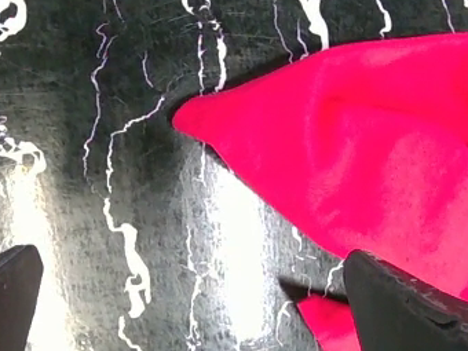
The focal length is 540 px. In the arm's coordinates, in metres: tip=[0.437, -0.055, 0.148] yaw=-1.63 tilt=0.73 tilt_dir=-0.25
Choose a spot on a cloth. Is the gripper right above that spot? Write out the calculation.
Cloth: at (431, 153)
Going straight down, the gripper lands at: (151, 194)
Offset right in the picture: about 0.129 m
Offset up in the picture: about 0.026 m
Picture right, in the arm's axes = (cos(yaw), sin(yaw)) = (cos(-1.63), sin(-1.63)) = (-0.059, -0.998)
Picture up, in the arm's axes = (-sin(yaw), cos(yaw)) = (0.998, -0.059)
Move = offset right * picture right + offset up * picture up = 0.129 * (-0.059, -0.998) + 0.026 * (0.998, -0.059) = (0.018, -0.130) m
New position = tip + move = (0.437, -0.055) + (0.018, -0.130) = (0.455, -0.185) m
Length of the move = sqrt(0.018^2 + (-0.130)^2) = 0.131 m
Lined up (within 0.02 m)? 0.131 >= 0.02, so no
